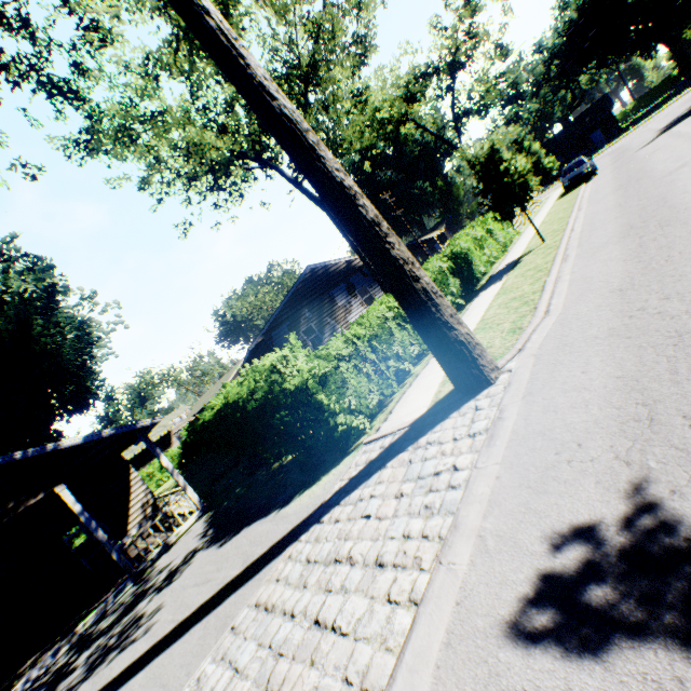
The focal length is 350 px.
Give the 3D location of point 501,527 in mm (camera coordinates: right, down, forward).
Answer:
(1513, 1764, 3350)

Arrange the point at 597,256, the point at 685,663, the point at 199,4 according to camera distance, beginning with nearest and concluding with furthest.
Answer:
the point at 685,663 < the point at 199,4 < the point at 597,256

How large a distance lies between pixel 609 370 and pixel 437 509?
9.12ft

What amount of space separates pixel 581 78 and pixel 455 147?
63.6m

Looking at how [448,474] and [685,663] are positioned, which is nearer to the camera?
[685,663]

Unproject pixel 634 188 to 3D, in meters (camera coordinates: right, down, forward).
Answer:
(10.46, -5.69, 12.52)

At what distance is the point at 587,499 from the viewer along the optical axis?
3.02 m

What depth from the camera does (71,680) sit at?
22.9 ft

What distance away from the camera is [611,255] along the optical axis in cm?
804

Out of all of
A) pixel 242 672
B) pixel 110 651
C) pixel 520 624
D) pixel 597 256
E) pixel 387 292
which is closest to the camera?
pixel 520 624

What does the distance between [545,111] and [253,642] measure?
92.3 meters

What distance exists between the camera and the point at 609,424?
3602 mm

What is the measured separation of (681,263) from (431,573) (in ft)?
20.2

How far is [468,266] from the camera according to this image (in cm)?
1542

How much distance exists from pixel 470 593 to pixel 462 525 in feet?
2.55

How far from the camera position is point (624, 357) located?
440 centimetres

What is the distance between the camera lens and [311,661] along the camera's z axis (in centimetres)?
338

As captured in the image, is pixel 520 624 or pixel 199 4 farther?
pixel 199 4

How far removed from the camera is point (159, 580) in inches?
351

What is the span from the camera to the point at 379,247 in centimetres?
615

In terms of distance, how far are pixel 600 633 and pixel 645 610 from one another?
30cm

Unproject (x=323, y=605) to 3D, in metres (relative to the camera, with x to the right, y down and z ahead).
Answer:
(-0.25, 2.97, 3.96)

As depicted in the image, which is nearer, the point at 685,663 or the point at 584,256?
the point at 685,663
